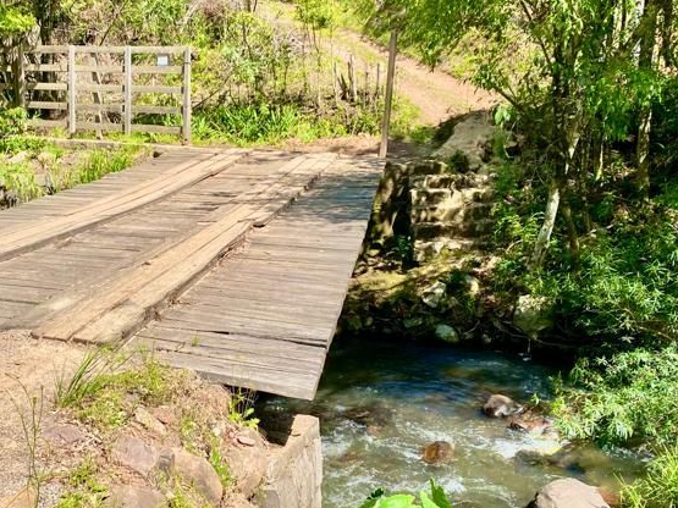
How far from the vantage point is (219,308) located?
5.67 m

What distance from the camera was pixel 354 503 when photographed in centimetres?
615

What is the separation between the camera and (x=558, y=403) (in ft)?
25.7

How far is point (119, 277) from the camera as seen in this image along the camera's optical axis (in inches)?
238

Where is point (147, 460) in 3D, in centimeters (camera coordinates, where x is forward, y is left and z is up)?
(356, 97, -104)

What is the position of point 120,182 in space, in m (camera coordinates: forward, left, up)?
(10.67, 3.22, 1.04)

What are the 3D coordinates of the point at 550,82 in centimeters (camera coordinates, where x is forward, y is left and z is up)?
(1038, -278, 226)

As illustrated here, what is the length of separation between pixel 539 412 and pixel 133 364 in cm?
514

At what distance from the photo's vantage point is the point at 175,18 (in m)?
18.3

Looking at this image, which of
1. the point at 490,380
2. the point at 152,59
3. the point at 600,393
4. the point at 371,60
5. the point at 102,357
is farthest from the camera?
the point at 371,60

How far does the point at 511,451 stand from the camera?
732cm

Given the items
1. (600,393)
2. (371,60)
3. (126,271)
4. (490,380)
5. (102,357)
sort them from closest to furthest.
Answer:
(102,357)
(126,271)
(600,393)
(490,380)
(371,60)

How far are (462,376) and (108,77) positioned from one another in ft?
36.5

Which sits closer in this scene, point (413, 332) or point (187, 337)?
point (187, 337)

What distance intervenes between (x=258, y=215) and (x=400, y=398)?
270 centimetres

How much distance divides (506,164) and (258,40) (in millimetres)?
8092

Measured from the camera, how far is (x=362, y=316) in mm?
11003

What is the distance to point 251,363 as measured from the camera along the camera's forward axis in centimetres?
460

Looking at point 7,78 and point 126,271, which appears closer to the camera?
point 126,271

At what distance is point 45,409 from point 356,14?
22.9 m

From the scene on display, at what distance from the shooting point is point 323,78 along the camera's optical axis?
1715 centimetres

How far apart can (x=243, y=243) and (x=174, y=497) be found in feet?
14.8
